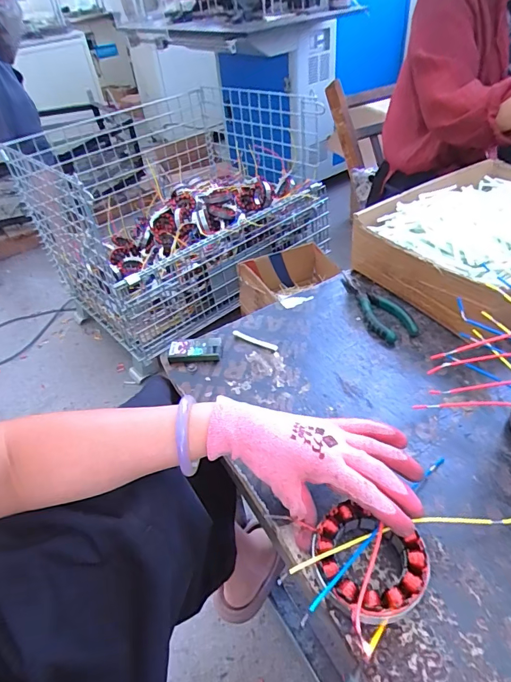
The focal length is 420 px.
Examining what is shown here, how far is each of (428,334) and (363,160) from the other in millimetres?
838

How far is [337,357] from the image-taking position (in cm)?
53.0

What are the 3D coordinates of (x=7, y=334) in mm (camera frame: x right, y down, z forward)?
(-943, -25, 1612)

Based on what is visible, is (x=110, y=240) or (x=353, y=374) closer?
(x=353, y=374)

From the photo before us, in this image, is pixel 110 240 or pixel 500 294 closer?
pixel 500 294

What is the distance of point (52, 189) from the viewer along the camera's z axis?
120.0 centimetres

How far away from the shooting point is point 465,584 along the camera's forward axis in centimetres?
33.7

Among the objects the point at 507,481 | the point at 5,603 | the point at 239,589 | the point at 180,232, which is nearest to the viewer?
the point at 5,603

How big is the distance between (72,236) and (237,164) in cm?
74.1

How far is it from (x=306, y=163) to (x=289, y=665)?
134.9 cm

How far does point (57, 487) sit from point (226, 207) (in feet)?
3.770

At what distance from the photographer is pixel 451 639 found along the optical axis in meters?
0.310

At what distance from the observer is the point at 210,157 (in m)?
1.914

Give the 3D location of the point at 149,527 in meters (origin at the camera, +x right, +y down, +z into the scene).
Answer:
(-0.093, 0.165, 0.374)

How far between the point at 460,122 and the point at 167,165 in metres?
1.149

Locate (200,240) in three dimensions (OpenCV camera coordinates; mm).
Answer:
(-157, -287, 1209)

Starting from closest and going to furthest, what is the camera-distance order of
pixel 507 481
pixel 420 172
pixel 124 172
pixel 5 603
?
pixel 5 603, pixel 507 481, pixel 420 172, pixel 124 172

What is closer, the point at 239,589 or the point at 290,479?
the point at 290,479

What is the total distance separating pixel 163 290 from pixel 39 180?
50.2 cm

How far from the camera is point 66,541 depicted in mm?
368

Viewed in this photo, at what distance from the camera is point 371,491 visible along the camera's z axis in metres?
0.333

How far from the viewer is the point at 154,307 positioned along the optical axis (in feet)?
3.952

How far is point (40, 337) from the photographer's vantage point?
5.120 ft
